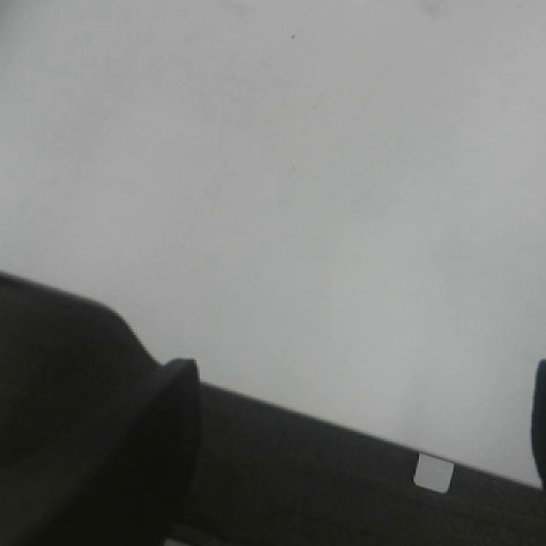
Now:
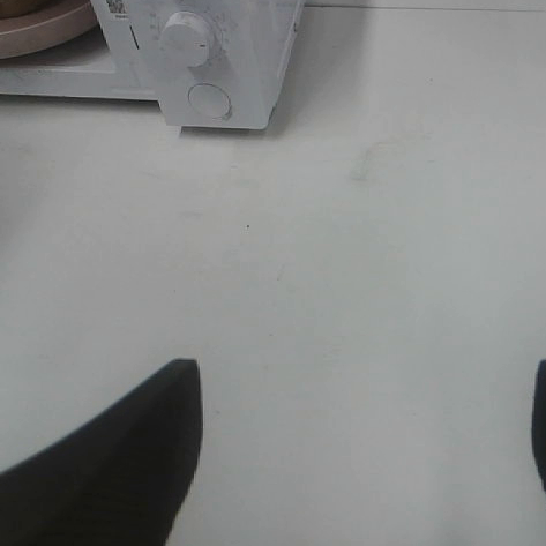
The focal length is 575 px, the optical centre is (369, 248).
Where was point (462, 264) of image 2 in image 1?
[510, 134]
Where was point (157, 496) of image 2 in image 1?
on the gripper
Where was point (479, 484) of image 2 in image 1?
[463, 366]
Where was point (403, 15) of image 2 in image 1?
out of view
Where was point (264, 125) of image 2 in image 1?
out of view
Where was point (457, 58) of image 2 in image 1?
out of view
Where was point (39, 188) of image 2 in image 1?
out of view
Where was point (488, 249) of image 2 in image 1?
[544, 124]
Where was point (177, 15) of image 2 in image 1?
out of view
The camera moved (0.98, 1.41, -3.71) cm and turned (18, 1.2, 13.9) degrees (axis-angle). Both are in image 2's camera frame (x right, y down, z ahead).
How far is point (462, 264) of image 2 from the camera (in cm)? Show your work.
Match in image 1: (510, 134)
Lens distortion: small
With the camera's turn undone = (510, 134) rotated by (-18, -1.2, -13.9) degrees = (486, 286)
Disparity in x = 486 - 462 = 24 px
Pixels from centre = 486 - 369 = 117 px
Depth = (focal length * move right - pixels from centre * move ahead) / disparity = (575 * 0.98 - 117 * (-3.71)) / 24 = (563.5 - (-434.07)) / 24 = 997.57 / 24 = 41.6 cm
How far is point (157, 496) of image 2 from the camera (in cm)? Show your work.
Match in image 1: it moves with the camera, so can't triangulate
Depth by eye: about 9.6 cm
